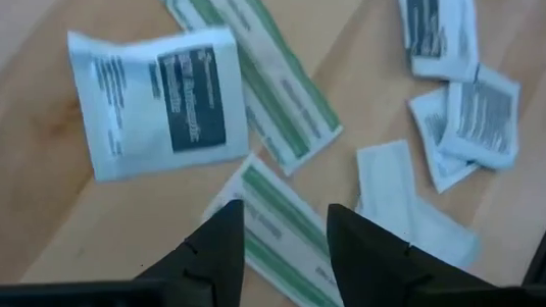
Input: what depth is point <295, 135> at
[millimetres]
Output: 139 millimetres.
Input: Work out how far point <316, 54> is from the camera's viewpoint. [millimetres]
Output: 143 millimetres.
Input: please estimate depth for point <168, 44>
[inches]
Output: 4.6 inches.
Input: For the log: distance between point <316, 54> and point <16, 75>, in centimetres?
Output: 10.9 centimetres.
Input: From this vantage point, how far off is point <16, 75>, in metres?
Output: 0.100 metres.
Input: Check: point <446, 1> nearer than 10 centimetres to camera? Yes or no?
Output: No.
